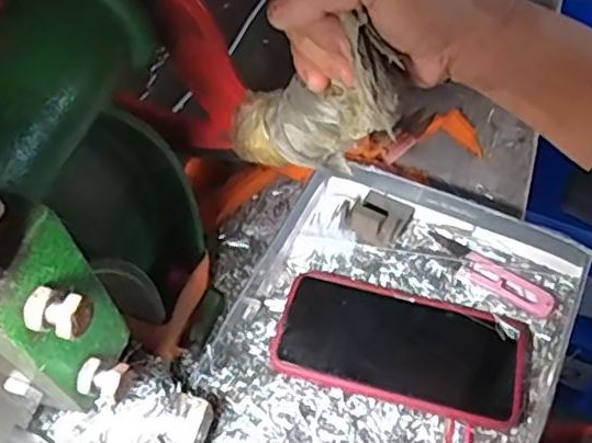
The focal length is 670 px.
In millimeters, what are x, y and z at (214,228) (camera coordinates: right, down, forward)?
(-62, 5, 520)

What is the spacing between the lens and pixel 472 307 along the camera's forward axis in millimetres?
475

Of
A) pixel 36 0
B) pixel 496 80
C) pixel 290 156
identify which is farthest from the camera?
pixel 290 156

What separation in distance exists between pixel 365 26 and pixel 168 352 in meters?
0.229

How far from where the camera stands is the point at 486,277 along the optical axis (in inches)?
19.02

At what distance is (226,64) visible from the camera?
1.210 feet

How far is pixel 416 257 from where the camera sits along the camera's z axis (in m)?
0.497

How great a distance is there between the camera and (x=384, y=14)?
27.4cm

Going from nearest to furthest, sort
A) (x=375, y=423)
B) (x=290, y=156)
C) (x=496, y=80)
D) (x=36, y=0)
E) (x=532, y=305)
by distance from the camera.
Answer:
(x=36, y=0), (x=496, y=80), (x=290, y=156), (x=375, y=423), (x=532, y=305)

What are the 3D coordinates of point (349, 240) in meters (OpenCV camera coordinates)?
(0.040, 0.014, 0.501)

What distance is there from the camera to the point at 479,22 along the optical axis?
0.281 meters

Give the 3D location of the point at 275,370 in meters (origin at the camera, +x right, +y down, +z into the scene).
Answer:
(-0.013, 0.096, 0.437)

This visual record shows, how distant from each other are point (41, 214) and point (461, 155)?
16.10 inches

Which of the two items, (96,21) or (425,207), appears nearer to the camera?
(96,21)

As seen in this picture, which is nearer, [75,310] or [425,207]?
[75,310]

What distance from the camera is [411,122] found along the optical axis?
564 mm

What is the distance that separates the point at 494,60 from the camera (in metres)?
0.293

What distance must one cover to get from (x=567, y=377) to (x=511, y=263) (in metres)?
0.652

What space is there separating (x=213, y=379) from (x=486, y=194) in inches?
10.26

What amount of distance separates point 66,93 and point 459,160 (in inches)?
14.12

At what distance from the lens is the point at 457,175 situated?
0.544 m

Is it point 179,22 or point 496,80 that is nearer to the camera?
point 496,80

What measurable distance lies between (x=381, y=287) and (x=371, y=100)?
0.688ft
